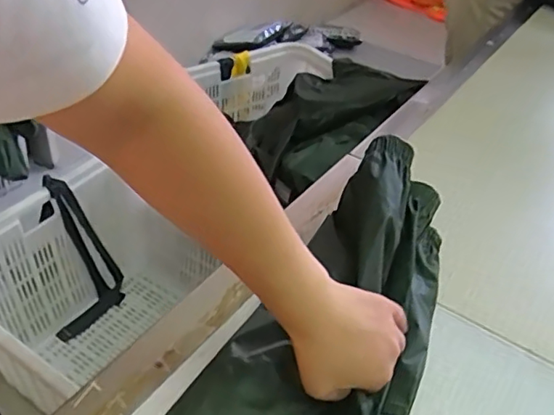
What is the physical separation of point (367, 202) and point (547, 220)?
0.76 metres

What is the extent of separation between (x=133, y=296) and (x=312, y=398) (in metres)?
1.15

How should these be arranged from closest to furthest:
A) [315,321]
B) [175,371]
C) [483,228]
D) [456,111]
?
[315,321] < [175,371] < [456,111] < [483,228]

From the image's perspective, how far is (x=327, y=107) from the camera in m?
1.36

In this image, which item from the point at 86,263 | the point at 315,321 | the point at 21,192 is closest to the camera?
the point at 315,321

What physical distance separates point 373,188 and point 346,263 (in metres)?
0.07

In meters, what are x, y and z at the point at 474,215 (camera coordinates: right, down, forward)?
(0.417, 0.018, 1.195)

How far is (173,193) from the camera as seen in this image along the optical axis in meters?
0.36

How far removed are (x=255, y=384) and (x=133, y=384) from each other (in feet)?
0.34

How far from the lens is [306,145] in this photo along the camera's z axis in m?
1.32

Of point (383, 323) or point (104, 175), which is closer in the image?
point (383, 323)

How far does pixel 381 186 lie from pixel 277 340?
173 mm

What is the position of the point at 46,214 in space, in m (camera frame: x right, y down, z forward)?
(-0.545, 0.016, 1.315)

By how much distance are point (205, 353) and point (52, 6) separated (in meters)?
0.33

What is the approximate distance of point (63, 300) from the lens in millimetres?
1406

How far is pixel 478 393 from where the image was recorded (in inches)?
18.99

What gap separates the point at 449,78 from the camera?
38.05 inches

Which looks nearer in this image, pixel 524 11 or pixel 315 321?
pixel 315 321

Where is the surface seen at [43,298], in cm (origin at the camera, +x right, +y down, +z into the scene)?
(-57.0, 22.2, 135.8)

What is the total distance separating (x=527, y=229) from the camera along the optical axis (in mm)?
1156

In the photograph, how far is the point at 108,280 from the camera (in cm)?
148.3

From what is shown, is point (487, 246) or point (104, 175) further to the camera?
point (104, 175)

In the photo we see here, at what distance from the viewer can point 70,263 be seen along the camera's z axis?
1378 millimetres
